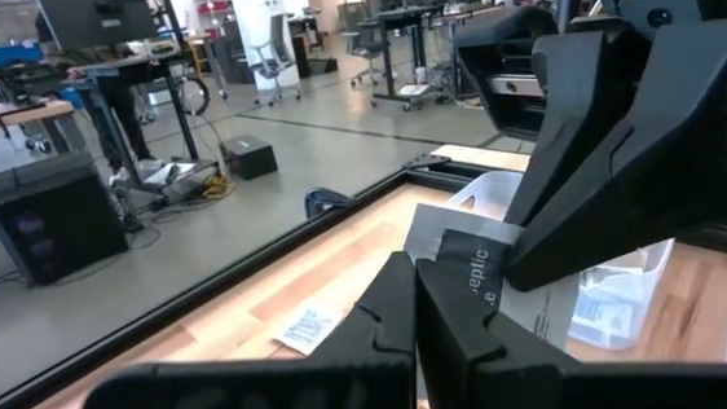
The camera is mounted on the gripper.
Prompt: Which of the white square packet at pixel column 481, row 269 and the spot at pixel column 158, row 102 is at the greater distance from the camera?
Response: the spot at pixel column 158, row 102

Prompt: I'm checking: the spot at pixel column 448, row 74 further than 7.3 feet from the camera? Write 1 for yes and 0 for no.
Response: 1

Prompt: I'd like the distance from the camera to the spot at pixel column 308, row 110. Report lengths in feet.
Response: 16.2 feet

